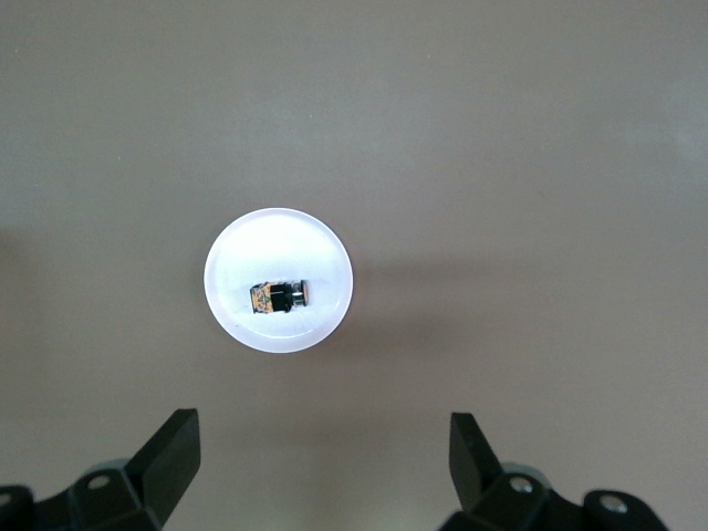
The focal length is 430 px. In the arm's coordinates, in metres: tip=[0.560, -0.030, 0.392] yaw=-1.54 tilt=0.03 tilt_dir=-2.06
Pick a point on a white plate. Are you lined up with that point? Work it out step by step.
White plate: at (271, 243)
Going straight down, the gripper lands at: (336, 274)
Error right in the image ≈ -0.082 m
Error up in the image ≈ 0.040 m
Image right, in the arm's axes = (cos(yaw), sin(yaw)) = (cos(-1.54), sin(-1.54)) = (0.031, -1.000)
Image up, in the arm's axes = (-sin(yaw), cos(yaw)) = (1.000, 0.031)
Move = error right × image right + error up × image up = -0.082 × (0.031, -1.000) + 0.040 × (1.000, 0.031) = (0.037, 0.083) m
Target = tip + move = (0.560, -0.030) + (0.037, 0.083) = (0.597, 0.053) m
Length of the move = √(0.037² + 0.083²) = 0.091 m
Lined up (within 0.02 m)? 0.091 ≥ 0.02, so no
